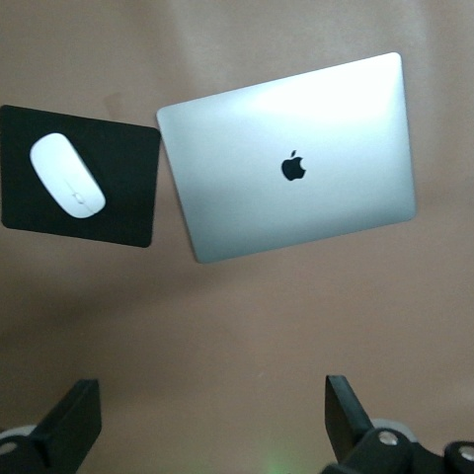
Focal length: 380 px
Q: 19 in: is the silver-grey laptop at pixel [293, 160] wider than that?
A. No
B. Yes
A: A
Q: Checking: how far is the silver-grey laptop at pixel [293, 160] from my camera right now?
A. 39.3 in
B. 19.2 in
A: B
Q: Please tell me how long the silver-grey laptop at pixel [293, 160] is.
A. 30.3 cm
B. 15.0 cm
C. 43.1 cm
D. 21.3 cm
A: A
